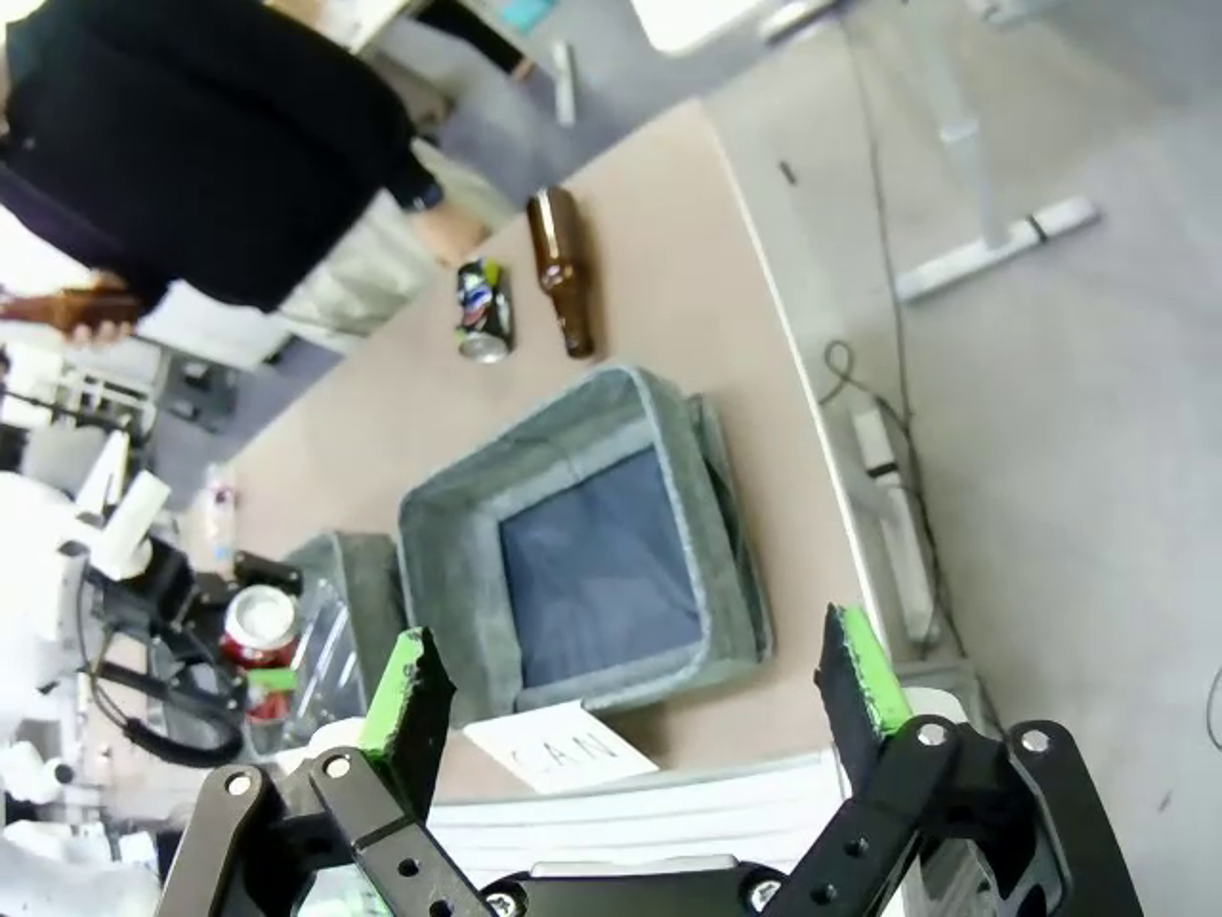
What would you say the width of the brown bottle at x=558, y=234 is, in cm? 5
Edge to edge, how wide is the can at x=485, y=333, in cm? 5
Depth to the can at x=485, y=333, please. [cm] 69
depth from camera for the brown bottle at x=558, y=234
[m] 0.65
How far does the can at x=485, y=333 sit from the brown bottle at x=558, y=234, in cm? 12
